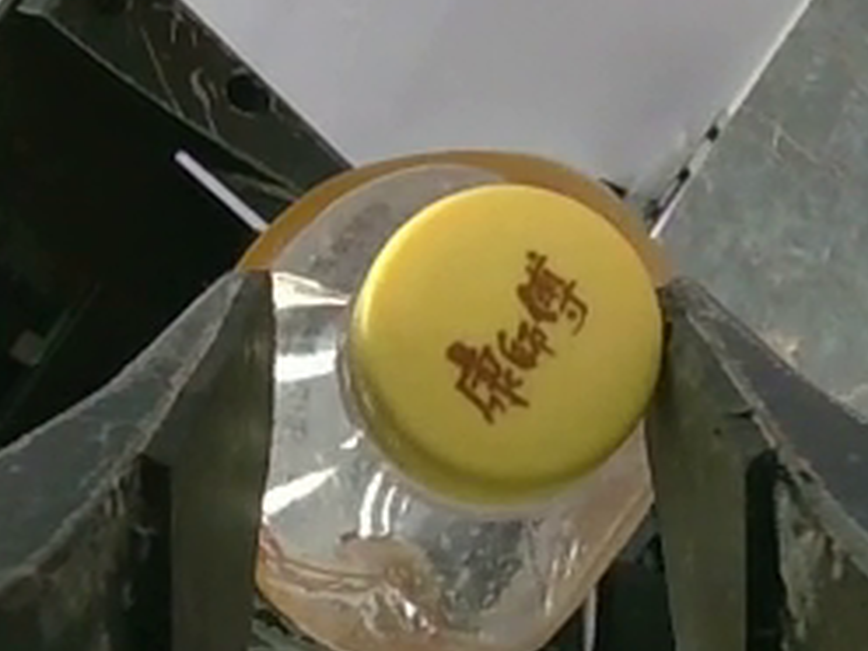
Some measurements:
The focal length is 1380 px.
Looking at this photo, what's the depth of the yellow cap at (509, 313)?
a. 129 mm b. 311 mm c. 200 mm
a

How wide is the yellow cap at (509, 313) from the gripper's point of view?
a. 49 mm b. 29 mm
b

